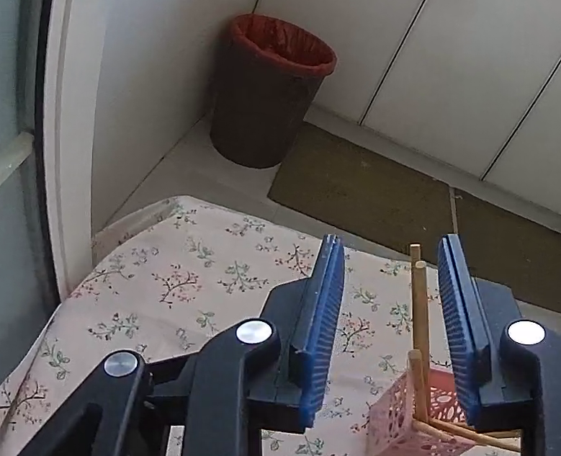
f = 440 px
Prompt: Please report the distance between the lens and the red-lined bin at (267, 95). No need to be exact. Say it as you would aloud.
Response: ninety-three centimetres

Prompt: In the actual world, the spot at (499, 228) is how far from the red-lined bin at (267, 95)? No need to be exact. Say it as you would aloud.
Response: eighty centimetres

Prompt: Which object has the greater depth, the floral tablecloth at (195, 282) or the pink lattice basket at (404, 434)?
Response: the floral tablecloth

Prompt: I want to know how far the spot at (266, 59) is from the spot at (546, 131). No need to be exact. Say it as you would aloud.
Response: eighty-one centimetres

